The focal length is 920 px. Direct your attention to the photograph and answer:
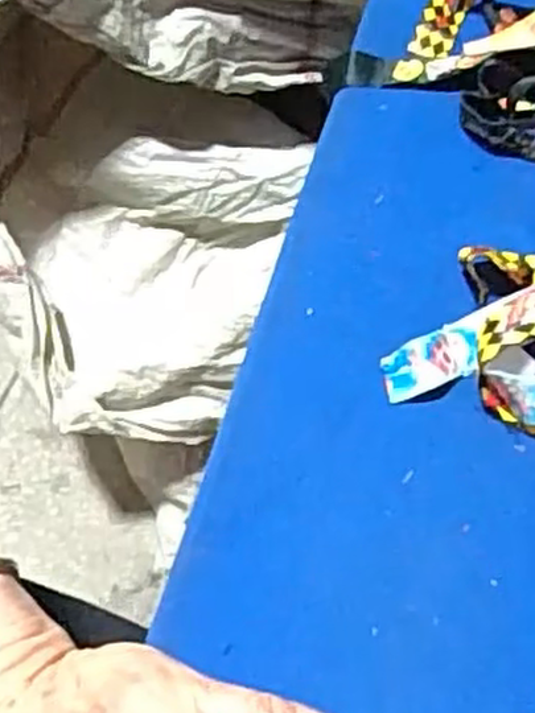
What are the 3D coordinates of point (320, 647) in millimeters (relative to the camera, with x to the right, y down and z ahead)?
(18, 97, 308)

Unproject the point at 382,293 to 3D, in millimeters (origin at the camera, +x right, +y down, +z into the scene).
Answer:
(49, -27, 383)

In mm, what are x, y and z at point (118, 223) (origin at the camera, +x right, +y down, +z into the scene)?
(-164, -150, 1053)

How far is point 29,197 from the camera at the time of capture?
1.059 m

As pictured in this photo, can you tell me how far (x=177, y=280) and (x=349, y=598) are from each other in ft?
2.468

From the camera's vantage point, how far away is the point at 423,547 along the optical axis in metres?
0.321

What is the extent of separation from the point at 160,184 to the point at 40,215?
5.95 inches

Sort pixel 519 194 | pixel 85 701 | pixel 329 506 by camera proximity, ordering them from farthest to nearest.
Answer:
1. pixel 519 194
2. pixel 329 506
3. pixel 85 701

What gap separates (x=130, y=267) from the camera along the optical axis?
3.457 ft

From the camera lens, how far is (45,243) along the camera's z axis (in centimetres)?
105.7

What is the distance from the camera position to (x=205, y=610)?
0.318 meters

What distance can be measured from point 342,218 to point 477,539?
0.158 m

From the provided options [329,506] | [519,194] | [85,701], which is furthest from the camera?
[519,194]

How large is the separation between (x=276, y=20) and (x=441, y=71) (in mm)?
514

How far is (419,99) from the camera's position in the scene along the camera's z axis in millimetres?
436

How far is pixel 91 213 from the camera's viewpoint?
1.052 m

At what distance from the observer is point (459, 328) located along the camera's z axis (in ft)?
1.173

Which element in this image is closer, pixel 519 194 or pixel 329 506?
pixel 329 506

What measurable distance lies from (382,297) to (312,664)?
152mm

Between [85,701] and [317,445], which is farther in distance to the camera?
[317,445]

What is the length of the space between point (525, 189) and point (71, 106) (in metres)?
0.770

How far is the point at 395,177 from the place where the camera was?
41.4cm
